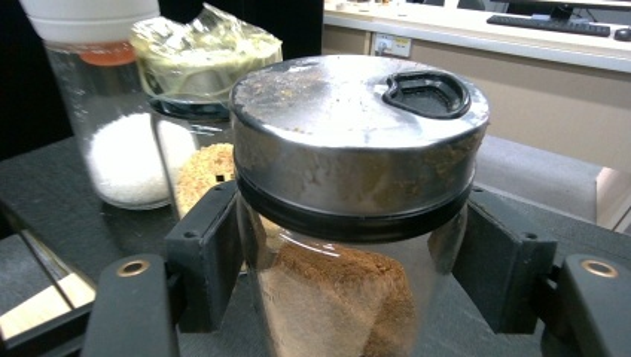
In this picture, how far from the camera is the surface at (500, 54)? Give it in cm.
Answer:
127.0 cm.
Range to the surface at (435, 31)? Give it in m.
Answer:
1.354 m.
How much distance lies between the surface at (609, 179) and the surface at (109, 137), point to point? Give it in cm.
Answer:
206.5 cm.
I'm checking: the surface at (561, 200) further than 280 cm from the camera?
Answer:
No.
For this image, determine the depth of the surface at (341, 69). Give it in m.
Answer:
0.066 m.
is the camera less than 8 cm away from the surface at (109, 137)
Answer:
No.
